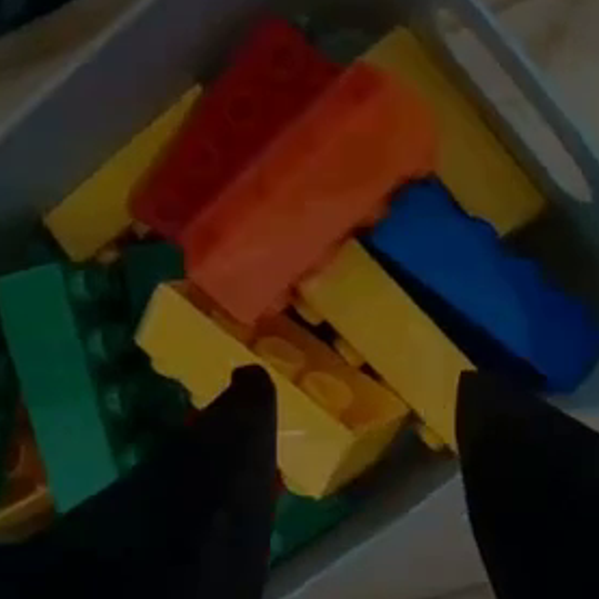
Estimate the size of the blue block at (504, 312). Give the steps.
Real size ≈ 6.0 cm
Opposite edges: (387, 215), (582, 377)
Size in the image = sqrt((582 - 387)^2 + (377 - 215)^2) = 254 px
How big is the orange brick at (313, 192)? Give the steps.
Real size ≈ 6.5 cm
Opposite edges: (208, 294), (415, 95)
Size in the image = sqrt((415 - 208)^2 + (294 - 95)^2) = 287 px
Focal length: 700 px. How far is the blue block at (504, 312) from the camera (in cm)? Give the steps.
Distance = focal length * real size / size in the image = 700 * 6.0 / 254 = 16.5 cm
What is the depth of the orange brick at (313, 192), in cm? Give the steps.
Distance = focal length * real size / size in the image = 700 * 6.5 / 287 = 15.9 cm
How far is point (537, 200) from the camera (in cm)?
18.7
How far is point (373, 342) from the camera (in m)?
0.171
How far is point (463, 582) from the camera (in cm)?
23.2
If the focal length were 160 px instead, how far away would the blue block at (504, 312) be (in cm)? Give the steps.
Distance = focal length * real size / size in the image = 160 * 6.0 / 254 = 3.8 cm
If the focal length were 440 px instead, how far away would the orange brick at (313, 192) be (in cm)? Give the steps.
Distance = focal length * real size / size in the image = 440 * 6.5 / 287 = 10.0 cm
